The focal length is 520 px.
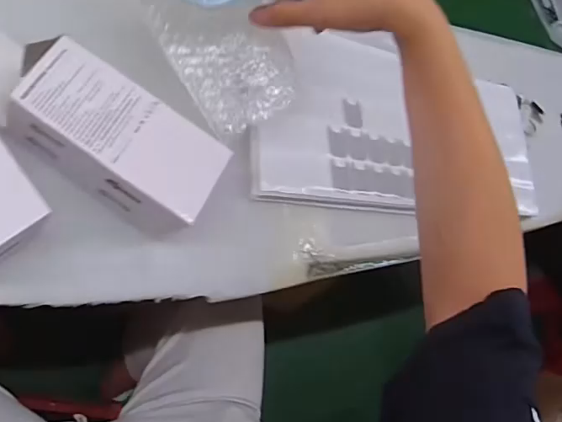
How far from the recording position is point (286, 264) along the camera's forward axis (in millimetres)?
489

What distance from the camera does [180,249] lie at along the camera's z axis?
0.43 meters

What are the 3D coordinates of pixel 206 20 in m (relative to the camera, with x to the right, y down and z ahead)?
(-0.055, -0.149, 0.383)

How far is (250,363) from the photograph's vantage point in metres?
0.72

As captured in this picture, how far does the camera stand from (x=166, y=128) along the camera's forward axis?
0.37m

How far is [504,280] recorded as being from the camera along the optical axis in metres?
0.36

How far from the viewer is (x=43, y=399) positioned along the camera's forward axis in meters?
0.89

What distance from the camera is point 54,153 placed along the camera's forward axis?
36.7 centimetres

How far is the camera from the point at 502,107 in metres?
0.76

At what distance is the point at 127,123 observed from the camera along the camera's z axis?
0.36 m
